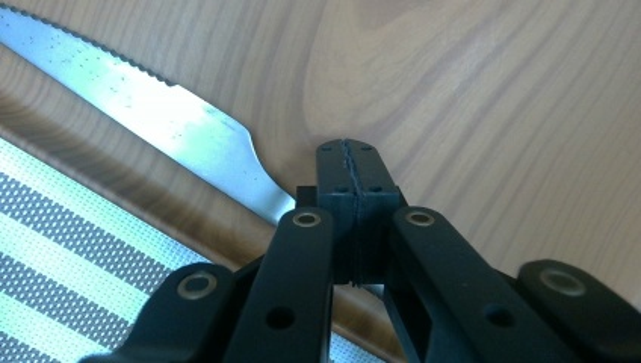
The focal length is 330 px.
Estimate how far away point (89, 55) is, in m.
0.101
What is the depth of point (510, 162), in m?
0.116
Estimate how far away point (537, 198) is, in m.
0.118
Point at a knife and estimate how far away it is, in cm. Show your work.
Position in the image: (185, 127)
Edges: (130, 130), (164, 79)
Apparent size = sqrt((164 - 130)^2 + (130 - 79)^2) = 61 px
True size: about 2.0 cm
Distance from the camera = focal length * true size / apparent size = 330 * 2.0 / 61 = 10.8 cm
